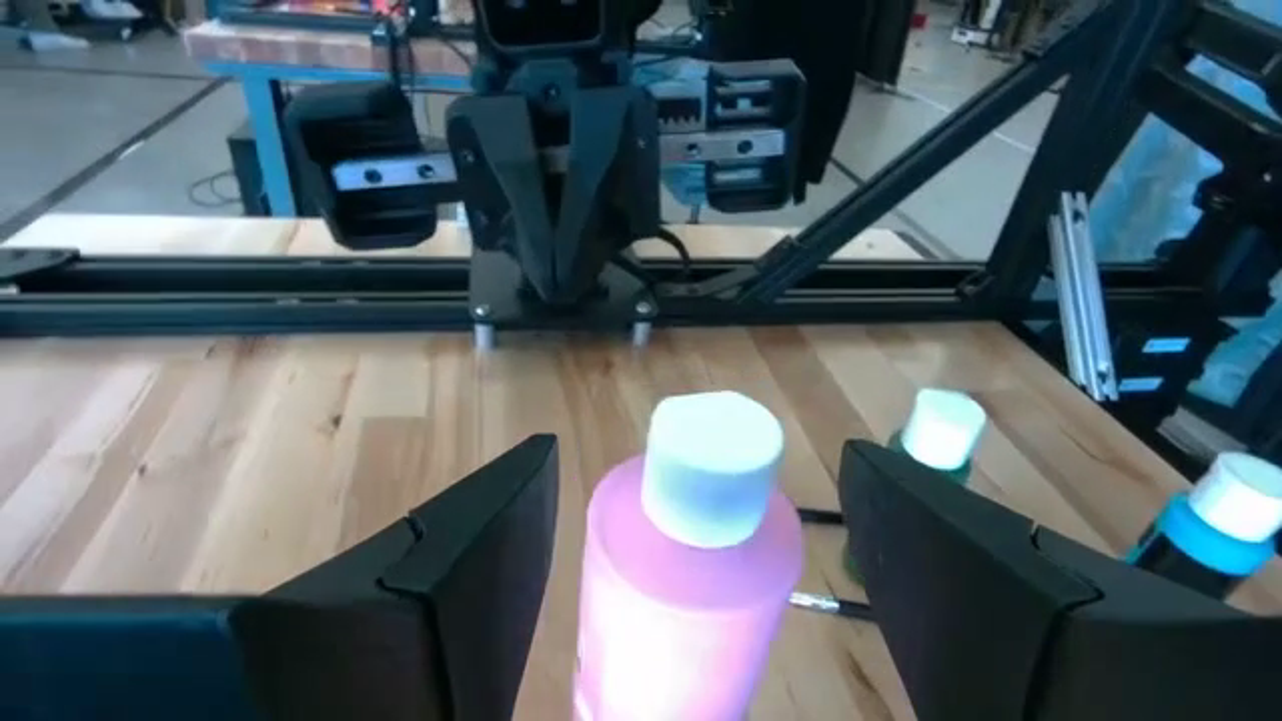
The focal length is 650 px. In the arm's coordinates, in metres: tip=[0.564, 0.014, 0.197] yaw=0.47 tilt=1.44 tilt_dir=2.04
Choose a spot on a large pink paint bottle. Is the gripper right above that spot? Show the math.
Large pink paint bottle: pixel (682, 551)
Going straight down, the gripper lands at: (686, 626)
Offset right in the image: about -0.001 m
Offset up in the image: about 0.011 m
Image right, in the arm's axes = (cos(yaw), sin(yaw)) = (cos(0.47), sin(0.47)) = (0.892, 0.453)
Image up, in the arm's axes = (-sin(yaw), cos(yaw)) = (-0.453, 0.892)
Move = offset right * image right + offset up * image up = -0.001 * (0.892, 0.453) + 0.011 * (-0.453, 0.892) = (-0.006, 0.009) m
Target = tip + move = (0.564, 0.014) + (-0.006, 0.009) = (0.558, 0.023) m
Distance to move = sqrt((-0.006)^2 + 0.009^2) = 0.011 m
Lined up (within 0.02 m)? 0.011 < 0.02, so yes
